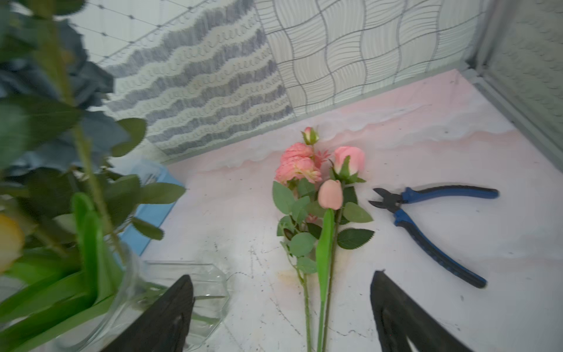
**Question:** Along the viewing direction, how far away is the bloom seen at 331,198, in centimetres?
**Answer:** Looks like 28.7 centimetres.

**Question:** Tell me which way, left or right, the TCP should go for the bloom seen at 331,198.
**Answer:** Right, I think.

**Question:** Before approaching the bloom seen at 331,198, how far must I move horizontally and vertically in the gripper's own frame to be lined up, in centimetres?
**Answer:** You'd move 7.5 centimetres right and 7.3 centimetres down.

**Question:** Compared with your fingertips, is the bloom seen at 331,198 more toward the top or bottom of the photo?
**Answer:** The bloom seen at 331,198 is closer to the top edge than the fingertips.

